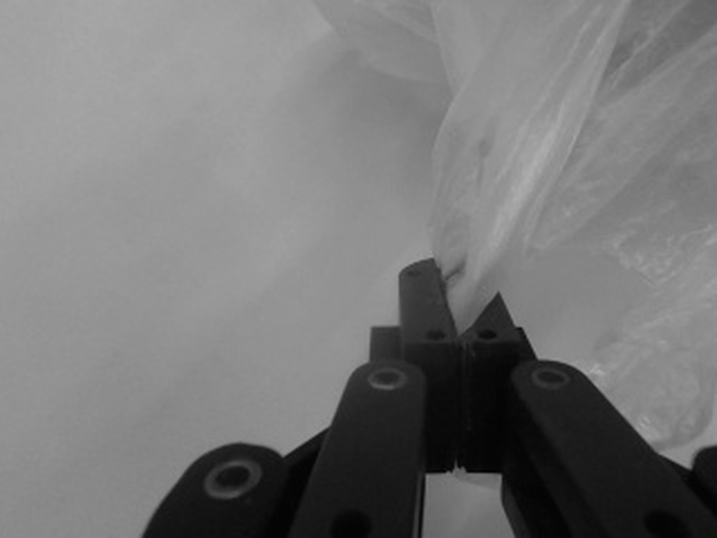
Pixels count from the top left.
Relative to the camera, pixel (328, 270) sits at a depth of 158 mm.
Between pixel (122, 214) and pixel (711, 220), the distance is 200 mm.
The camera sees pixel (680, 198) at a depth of 161 mm.
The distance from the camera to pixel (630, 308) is 151 mm.
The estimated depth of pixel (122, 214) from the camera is 164 mm.
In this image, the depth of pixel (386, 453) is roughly 58 mm.
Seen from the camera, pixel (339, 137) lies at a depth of 179 mm.
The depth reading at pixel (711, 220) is 160 mm.
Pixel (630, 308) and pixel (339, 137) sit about 116 mm from each other.
